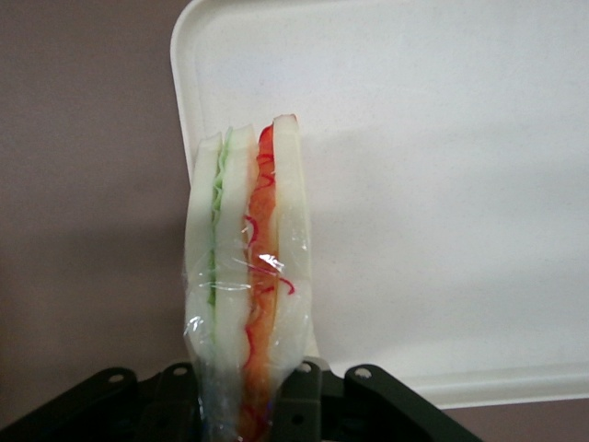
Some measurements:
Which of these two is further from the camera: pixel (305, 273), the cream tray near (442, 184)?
The cream tray near (442, 184)
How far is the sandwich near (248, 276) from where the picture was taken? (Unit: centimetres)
Approx. 13 centimeters
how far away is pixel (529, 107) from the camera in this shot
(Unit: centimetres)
Approx. 21 centimeters
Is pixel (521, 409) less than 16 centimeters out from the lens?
Nope
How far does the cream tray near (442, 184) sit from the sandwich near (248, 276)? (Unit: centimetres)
Approx. 15 centimeters
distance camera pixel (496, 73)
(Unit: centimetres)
Approx. 21 centimeters
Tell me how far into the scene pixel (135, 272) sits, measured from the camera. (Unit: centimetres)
Approx. 24 centimeters
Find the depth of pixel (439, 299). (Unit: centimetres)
Approx. 23 centimeters
